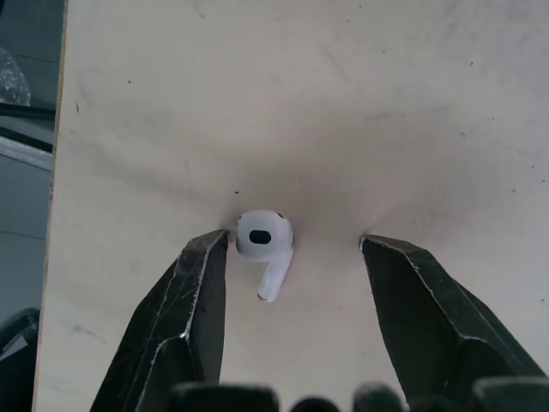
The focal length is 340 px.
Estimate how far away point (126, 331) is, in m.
0.062
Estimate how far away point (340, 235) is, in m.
0.102
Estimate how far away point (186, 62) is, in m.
0.088
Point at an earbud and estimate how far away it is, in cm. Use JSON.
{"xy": [263, 231], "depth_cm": 10.0}
